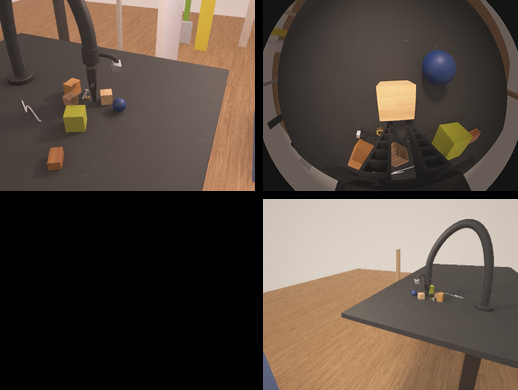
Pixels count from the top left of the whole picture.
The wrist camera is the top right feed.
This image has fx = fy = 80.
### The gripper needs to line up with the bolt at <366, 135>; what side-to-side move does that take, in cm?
Maybe 5.0 centimetres left.

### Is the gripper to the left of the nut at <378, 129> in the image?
no

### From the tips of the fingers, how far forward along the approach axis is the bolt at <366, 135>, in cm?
Roughly 0.6 centimetres ahead of the tips.

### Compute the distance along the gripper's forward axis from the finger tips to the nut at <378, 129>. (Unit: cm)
Approximately 0.8 centimetres.

